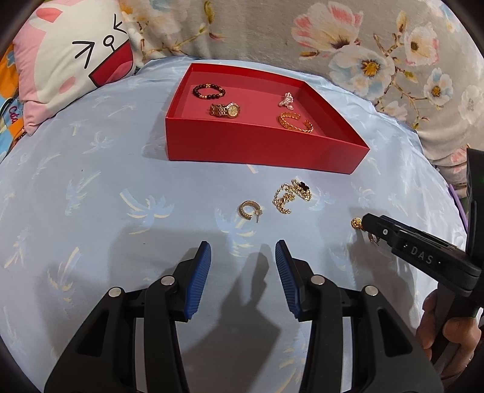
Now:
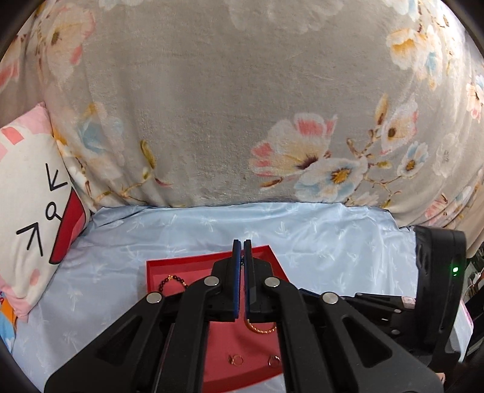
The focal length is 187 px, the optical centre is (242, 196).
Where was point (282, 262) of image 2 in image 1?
hidden
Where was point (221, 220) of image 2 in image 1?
hidden
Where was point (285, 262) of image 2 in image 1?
hidden
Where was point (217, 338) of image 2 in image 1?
[247, 122]
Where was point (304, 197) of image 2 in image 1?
[337, 80]
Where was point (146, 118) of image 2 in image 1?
out of view
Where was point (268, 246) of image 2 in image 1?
[304, 82]
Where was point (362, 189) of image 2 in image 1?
[392, 96]
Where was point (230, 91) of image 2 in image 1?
out of view
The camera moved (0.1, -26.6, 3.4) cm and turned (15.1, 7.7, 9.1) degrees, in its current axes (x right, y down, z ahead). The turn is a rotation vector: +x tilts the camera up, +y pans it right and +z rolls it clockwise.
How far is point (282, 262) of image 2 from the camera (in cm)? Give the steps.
Match in image 1: hidden, so can't triangulate
Depth by eye ≈ 39.4 cm
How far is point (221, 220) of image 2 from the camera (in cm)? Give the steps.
Match in image 1: hidden, so can't triangulate
Depth by eye ≈ 44.1 cm
